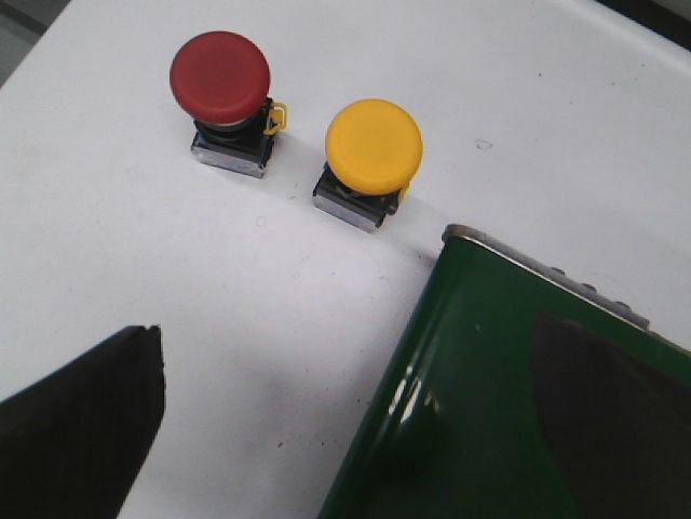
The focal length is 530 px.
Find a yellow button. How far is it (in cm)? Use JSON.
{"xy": [373, 135], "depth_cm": 20.3}
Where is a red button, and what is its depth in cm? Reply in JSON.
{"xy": [219, 69], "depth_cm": 20.4}
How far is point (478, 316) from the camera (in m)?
0.200
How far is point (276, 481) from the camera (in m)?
0.241
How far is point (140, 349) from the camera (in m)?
0.093
